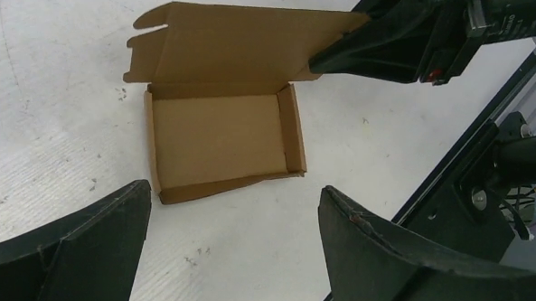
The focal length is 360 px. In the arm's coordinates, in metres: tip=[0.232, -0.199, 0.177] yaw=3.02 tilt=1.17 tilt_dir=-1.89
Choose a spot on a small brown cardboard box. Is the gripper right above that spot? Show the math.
Small brown cardboard box: pixel (220, 69)
Where the gripper would land: (159, 212)
Offset right in the picture ≈ 0.027 m
Offset up in the picture ≈ 0.105 m
Picture right, in the arm's axes = (cos(yaw), sin(yaw)) = (cos(3.02), sin(3.02)) = (-0.993, 0.121)
Picture up, in the arm's axes = (-sin(yaw), cos(yaw)) = (-0.121, -0.993)
Move = offset right × picture right + offset up × picture up = 0.027 × (-0.993, 0.121) + 0.105 × (-0.121, -0.993) = (-0.040, -0.101) m
Target = tip + move = (0.232, -0.199) + (-0.040, -0.101) = (0.192, -0.300) m
Length of the move = √((-0.040)² + (-0.101)²) = 0.109 m
Lined up (within 0.02 m)? 0.109 ≥ 0.02, so no
